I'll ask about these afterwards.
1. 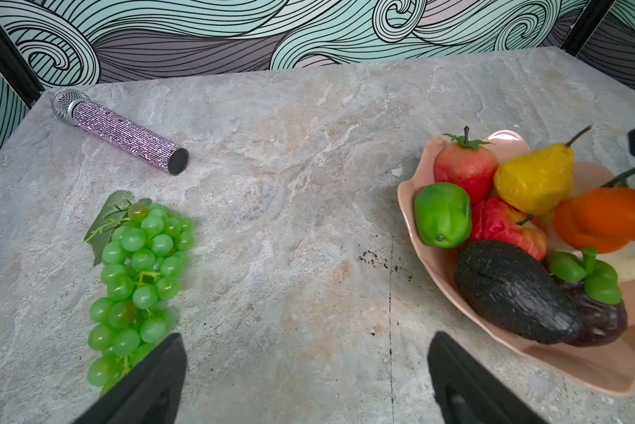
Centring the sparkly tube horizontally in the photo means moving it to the right.
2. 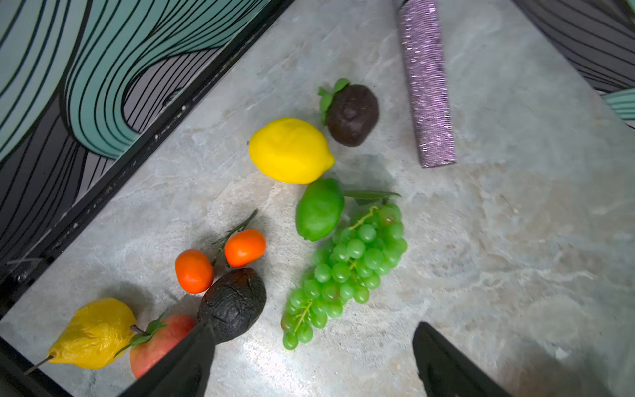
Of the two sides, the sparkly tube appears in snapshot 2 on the right.
